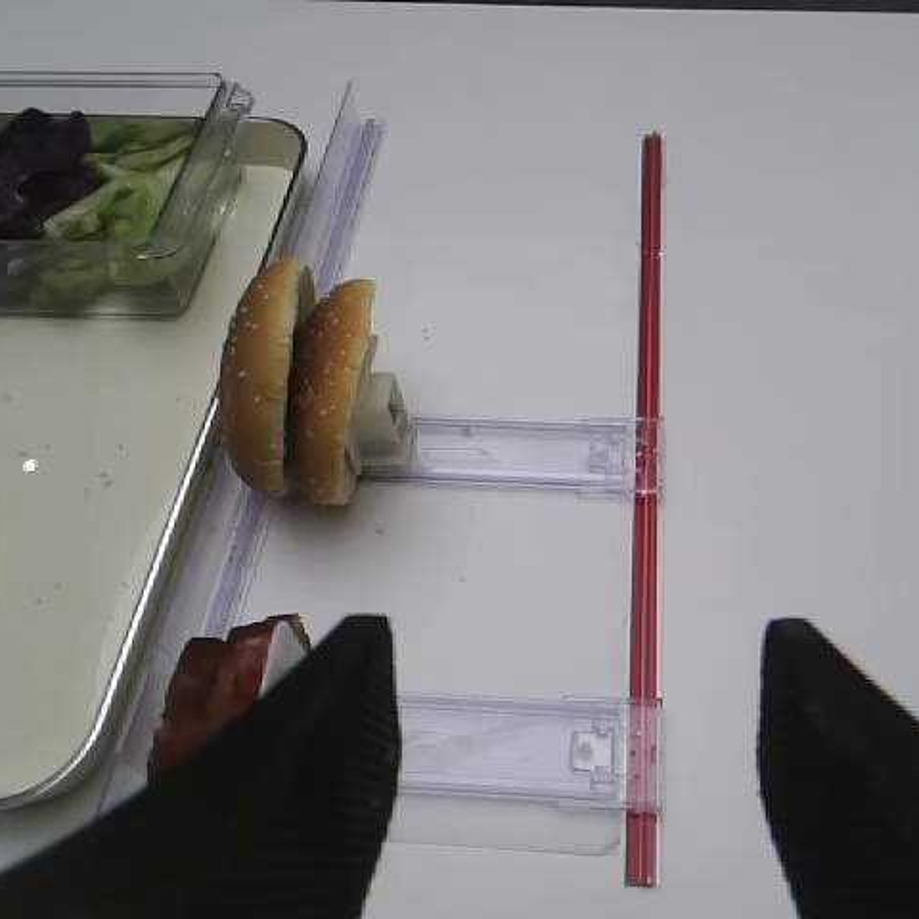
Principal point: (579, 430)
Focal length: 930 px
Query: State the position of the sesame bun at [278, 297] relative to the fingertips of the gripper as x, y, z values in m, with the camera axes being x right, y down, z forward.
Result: (-0.107, -0.080, 0.216)
